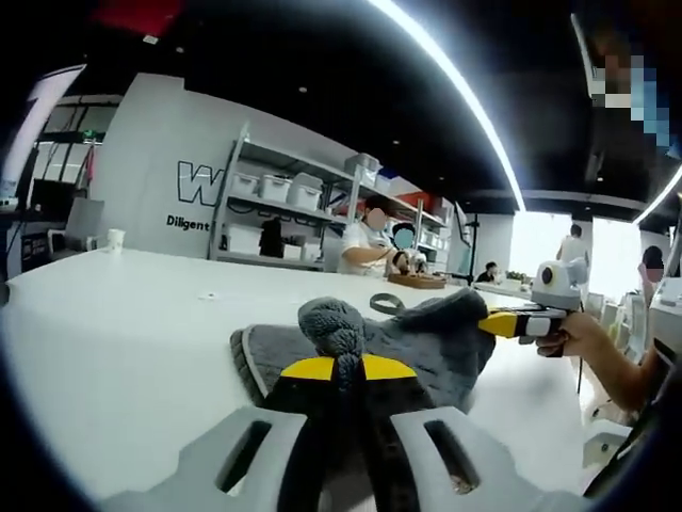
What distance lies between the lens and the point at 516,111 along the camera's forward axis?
1879 millimetres

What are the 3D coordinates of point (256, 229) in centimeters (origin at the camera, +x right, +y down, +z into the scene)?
(-96.5, -27.2, 232.0)

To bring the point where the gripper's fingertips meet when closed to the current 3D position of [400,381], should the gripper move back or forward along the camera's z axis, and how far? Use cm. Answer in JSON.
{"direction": "back", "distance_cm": 4.6}

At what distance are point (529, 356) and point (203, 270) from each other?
883 mm

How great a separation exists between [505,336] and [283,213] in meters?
2.870

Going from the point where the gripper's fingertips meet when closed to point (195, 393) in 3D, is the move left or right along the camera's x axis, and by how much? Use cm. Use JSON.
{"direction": "left", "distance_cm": 12.1}

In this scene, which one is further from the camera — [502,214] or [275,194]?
[502,214]

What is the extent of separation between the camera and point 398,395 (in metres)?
0.070

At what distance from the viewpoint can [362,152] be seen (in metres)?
3.514

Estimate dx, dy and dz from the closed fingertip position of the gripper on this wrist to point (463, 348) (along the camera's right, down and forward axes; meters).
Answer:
(0.124, 0.046, 0.075)

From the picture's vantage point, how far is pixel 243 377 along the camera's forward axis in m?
0.177

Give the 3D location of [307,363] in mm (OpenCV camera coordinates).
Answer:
(-18, 50, 95)

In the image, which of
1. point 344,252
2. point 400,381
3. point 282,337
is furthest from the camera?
point 344,252

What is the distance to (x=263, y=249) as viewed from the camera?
2445 mm

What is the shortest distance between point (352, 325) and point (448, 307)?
0.146 meters

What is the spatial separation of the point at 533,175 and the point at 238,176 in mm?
5059

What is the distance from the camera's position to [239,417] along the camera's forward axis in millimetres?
51

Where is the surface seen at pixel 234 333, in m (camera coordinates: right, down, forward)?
(-0.133, 0.094, 0.239)

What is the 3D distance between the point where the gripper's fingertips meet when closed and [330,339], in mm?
17

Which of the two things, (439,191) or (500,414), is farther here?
(439,191)

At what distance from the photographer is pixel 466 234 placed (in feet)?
6.568

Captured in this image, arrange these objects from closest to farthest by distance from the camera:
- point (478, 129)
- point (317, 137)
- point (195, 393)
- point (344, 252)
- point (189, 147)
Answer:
point (195, 393) → point (344, 252) → point (189, 147) → point (478, 129) → point (317, 137)

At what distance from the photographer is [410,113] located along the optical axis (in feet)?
7.911

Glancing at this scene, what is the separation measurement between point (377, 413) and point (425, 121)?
322.4 cm

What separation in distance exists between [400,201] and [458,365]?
350.7 cm

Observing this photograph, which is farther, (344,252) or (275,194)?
(275,194)

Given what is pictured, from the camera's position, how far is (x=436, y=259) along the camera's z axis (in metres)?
4.519
